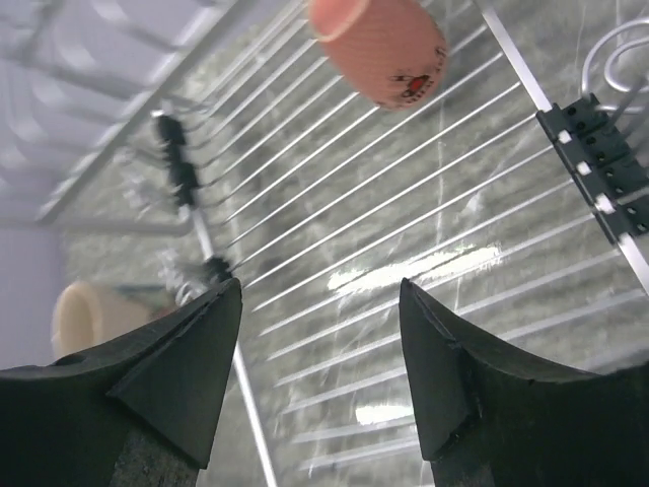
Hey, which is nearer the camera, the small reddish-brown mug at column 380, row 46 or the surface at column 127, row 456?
surface at column 127, row 456
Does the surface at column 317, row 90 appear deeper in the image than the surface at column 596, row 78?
yes
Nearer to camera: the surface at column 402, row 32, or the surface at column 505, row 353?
surface at column 505, row 353
